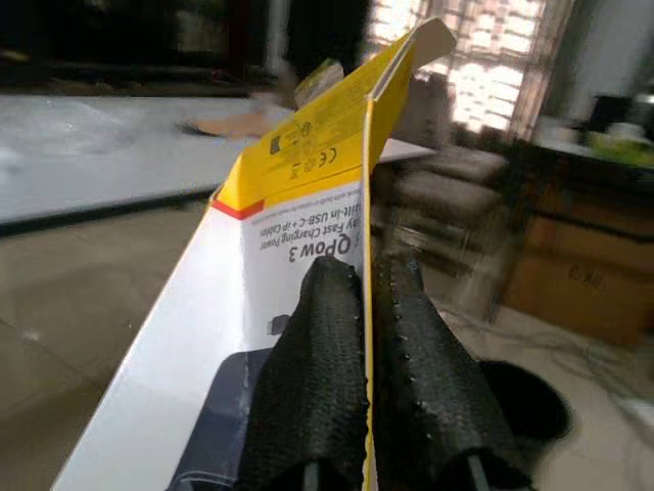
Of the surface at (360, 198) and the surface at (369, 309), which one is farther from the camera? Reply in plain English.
Between the surface at (369, 309) and the surface at (360, 198), the object deeper in the scene is the surface at (360, 198).
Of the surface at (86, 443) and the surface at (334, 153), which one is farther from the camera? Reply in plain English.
Between the surface at (334, 153) and the surface at (86, 443), the object deeper in the scene is the surface at (334, 153).
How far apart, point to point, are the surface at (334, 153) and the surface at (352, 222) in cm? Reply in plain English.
distance from the surface at (334, 153) to the surface at (352, 222) is roughly 2.9 cm
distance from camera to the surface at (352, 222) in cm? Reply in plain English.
The camera sees the surface at (352, 222) at a depth of 11.8 cm.
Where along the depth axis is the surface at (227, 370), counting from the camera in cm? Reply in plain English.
The depth of the surface at (227, 370) is 12.2 cm.
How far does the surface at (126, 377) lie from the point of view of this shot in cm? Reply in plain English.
The estimated depth of the surface at (126, 377) from the camera is 10.8 cm.
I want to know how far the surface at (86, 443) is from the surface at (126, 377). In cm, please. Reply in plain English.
The straight-line distance between the surface at (86, 443) and the surface at (126, 377) is 1.7 cm.
